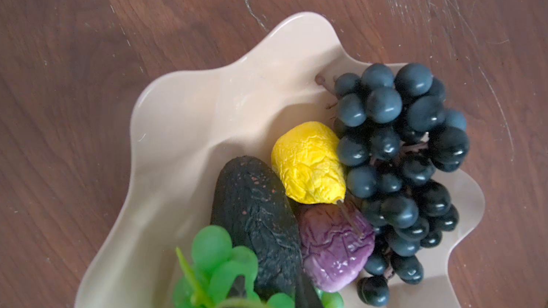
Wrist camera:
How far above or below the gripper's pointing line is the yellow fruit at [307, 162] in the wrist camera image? 0.6 centimetres up
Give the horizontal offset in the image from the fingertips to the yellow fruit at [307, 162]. 2.4 centimetres right
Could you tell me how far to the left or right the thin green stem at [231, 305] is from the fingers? 1.2 centimetres left
